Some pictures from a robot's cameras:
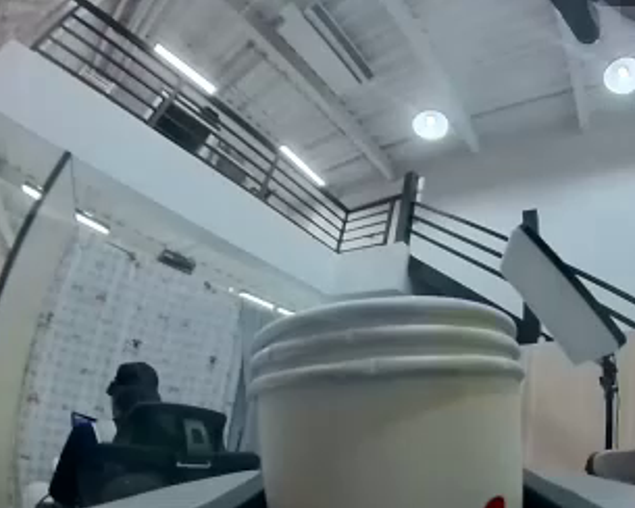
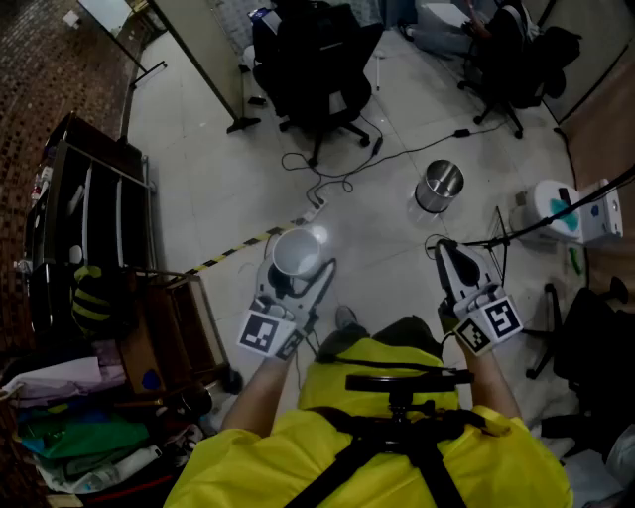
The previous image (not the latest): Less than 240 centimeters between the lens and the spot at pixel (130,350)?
Yes.

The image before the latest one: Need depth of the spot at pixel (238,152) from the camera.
319 centimeters.

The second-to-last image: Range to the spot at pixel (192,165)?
277 centimeters.

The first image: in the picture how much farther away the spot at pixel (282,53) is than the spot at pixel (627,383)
290 centimeters.

